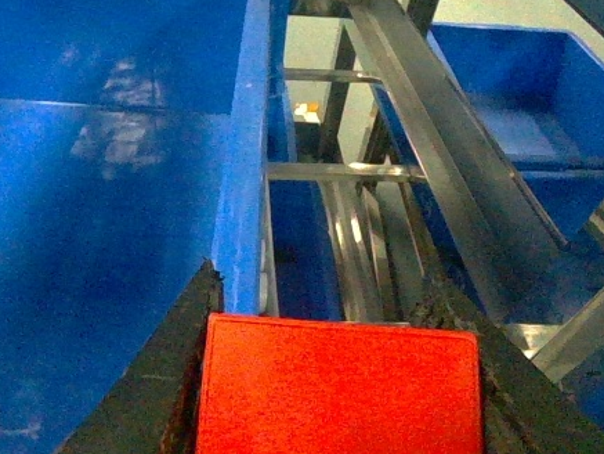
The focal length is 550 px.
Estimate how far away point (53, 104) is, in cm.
59.0
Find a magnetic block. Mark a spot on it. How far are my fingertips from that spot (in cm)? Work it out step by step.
Where the fingertips would meet: pixel (318, 282), depth ≈ 10.1 cm
Magnetic block: pixel (339, 396), depth ≈ 6.8 cm
Ahead = object depth − fingertip depth = 6.8 − 10.1 = -3.3 cm
Right of the fingertips ≈ 0.0 cm
Down from the fingertips ≈ 0.6 cm
Total distance = √(ahead² + right² + down²) = √((-3.3)² + 0.0² + 0.6²) = 3.4 cm
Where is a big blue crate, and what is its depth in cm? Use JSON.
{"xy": [22, 230], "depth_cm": 44.7}
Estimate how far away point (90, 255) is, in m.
0.43
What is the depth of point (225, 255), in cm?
21.2
